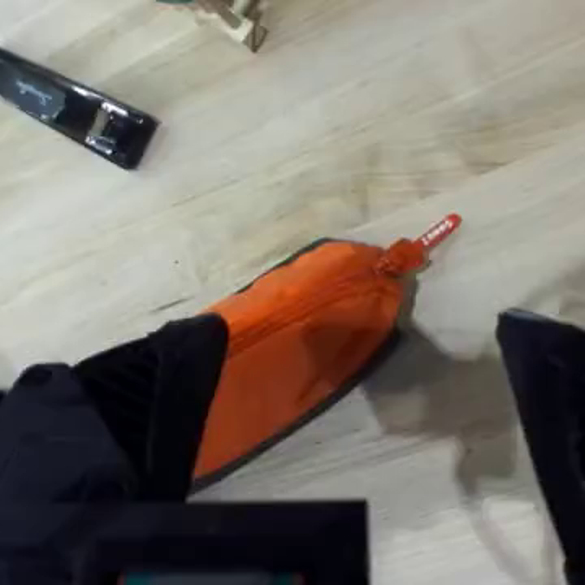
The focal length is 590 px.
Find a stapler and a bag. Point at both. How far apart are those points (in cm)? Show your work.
Stapler: at (51, 101), depth ≈ 37.4 cm
Bag: at (294, 350), depth ≈ 29.5 cm
Difference in the image plane ≈ 21.9 cm
Depth difference = 37.4 − 29.5 = 7.9 cm
Straight-line distance = √(difference in the image plane² + depth difference²) = √(21.9² + 7.9²) = 23.3 cm
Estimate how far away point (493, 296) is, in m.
0.329
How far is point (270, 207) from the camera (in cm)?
38.2
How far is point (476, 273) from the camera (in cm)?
33.3
